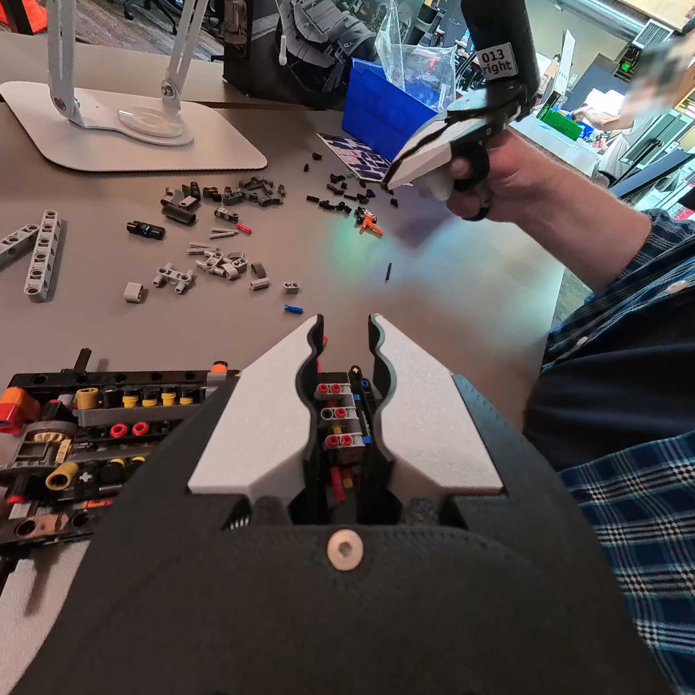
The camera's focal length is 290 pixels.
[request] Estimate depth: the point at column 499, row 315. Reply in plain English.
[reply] The point at column 499, row 315 lies at roughly 14.6 inches from the camera.
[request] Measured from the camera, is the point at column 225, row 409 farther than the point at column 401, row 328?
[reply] No.
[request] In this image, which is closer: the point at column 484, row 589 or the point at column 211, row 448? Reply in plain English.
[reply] Looking at the point at column 484, row 589 and the point at column 211, row 448, what sits nearer the lens is the point at column 484, row 589.
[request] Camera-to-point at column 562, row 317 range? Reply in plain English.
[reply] Measured from the camera, the point at column 562, row 317 is 18.5 inches away.
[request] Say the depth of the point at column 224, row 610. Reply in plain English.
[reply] The estimated depth of the point at column 224, row 610 from the camera is 1.7 inches.
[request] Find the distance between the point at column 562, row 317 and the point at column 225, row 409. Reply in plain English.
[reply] Measured point to point, the point at column 562, row 317 and the point at column 225, row 409 are 21.6 inches apart.
